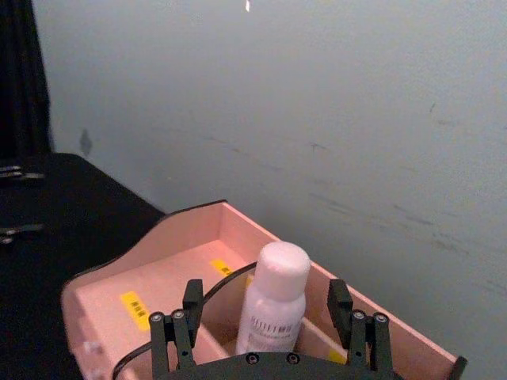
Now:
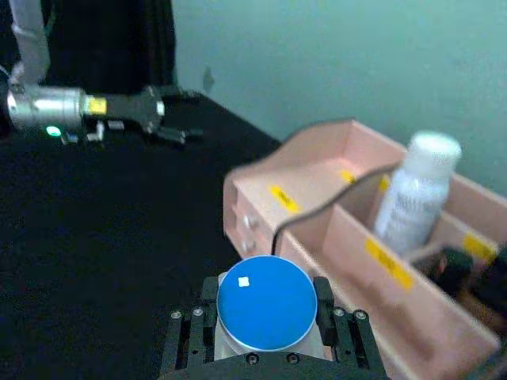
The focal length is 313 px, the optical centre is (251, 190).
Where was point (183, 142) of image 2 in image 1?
[9, 241]
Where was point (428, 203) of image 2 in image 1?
[282, 324]
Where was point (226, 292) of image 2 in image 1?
out of view
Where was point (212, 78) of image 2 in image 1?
[90, 142]
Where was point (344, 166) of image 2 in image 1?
[218, 252]
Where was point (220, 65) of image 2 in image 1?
[97, 128]
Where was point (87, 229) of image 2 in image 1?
out of view
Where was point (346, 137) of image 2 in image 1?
[219, 219]
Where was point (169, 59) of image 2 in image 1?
[42, 118]
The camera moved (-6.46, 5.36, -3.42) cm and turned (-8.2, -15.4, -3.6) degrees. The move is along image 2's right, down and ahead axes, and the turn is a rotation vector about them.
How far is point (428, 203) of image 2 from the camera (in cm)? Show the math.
In image 1: (282, 324)
Lens distortion: small
With the camera's turn undone = (282, 324) rotated by (8.2, 15.4, 3.6) degrees = (360, 284)
Parallax in y = 284 - 203 = 81 px
Pixels from centre = 284 - 190 = 94 px
Depth = (focal length * move down - pixels from centre * move ahead) / parallax = (313 * 5.36 - 94 * (-3.42)) / 81 = (1677.68 - (-321.48)) / 81 = 1999.16 / 81 = 24.7 cm
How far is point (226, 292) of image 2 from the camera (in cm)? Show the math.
In image 1: out of view, so can't triangulate
Depth by eye ~ 14.6 cm
